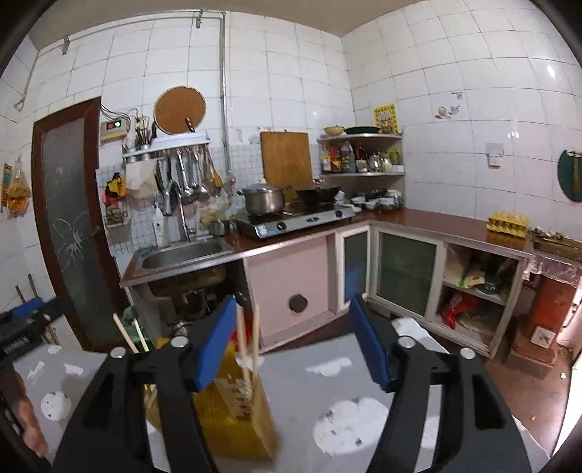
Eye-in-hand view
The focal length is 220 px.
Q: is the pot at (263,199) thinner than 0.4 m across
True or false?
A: true
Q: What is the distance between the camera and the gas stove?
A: about 1.25 m
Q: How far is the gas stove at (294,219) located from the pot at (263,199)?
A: about 0.20 m
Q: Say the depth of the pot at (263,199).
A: about 1.25 m
